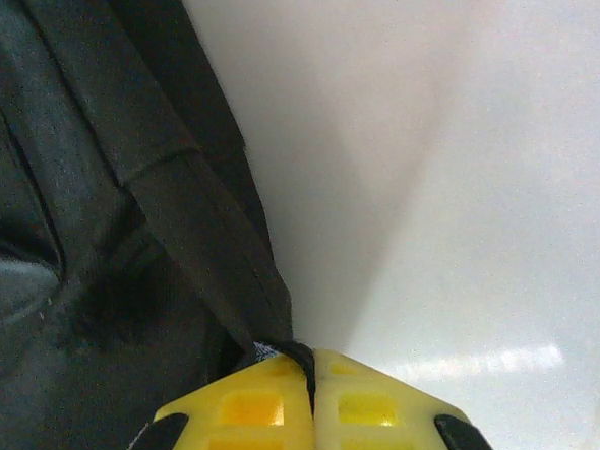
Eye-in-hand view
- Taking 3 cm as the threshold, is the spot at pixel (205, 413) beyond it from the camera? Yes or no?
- Yes.
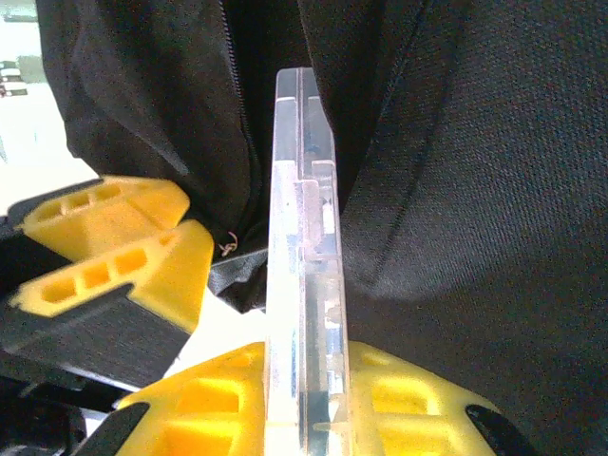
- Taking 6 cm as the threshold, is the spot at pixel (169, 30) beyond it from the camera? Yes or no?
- Yes.
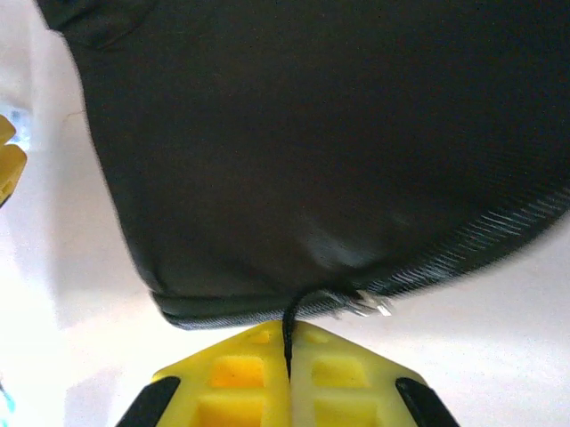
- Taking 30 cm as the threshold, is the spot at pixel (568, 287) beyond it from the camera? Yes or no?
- No.
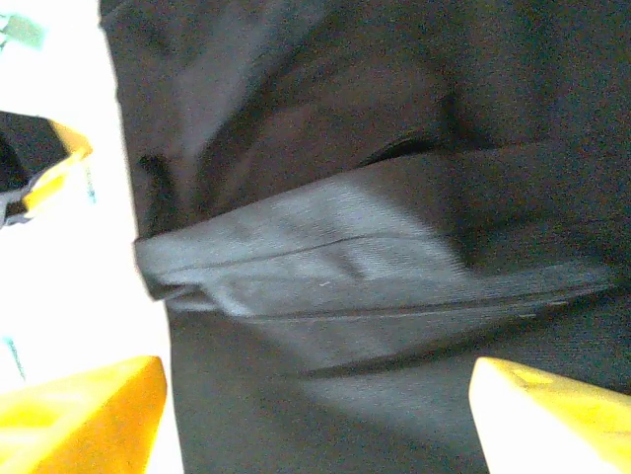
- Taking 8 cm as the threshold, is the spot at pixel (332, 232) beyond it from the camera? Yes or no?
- Yes.
